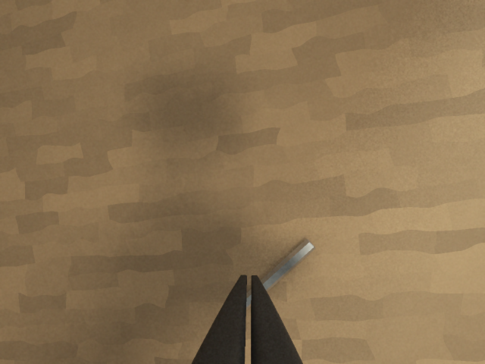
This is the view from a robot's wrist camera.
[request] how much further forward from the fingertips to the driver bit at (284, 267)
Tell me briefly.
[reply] 4.0 cm along the approach axis.
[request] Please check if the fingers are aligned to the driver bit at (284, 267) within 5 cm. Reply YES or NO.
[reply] YES
